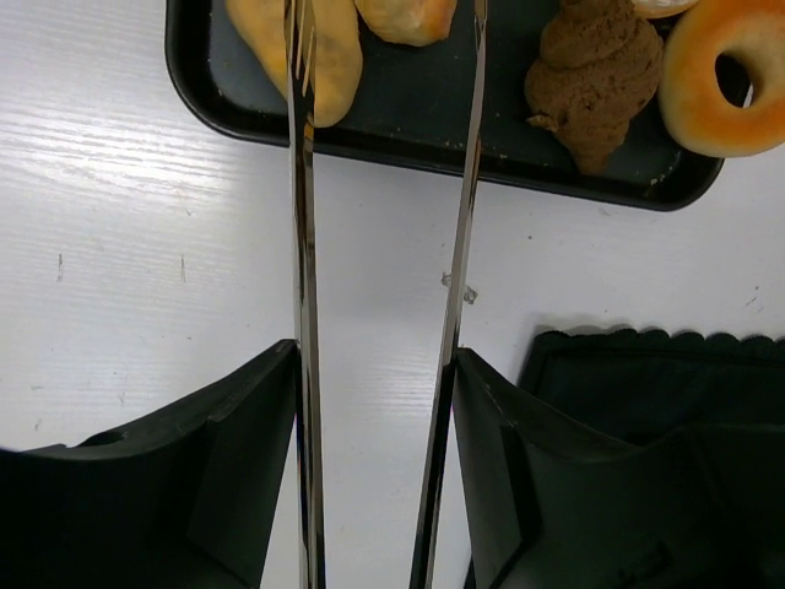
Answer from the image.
Making a two-panel strip of the long tan roll at (333, 55) and the brown pastry at (595, 74) arranged as they are in the photo, which panel goes on the right, the long tan roll at (333, 55) or the brown pastry at (595, 74)?
Answer: the brown pastry
Is it accurate to tell a viewer of this photo that the long tan roll at (333, 55) sits on the left side of the brown pastry at (595, 74)?
Answer: yes
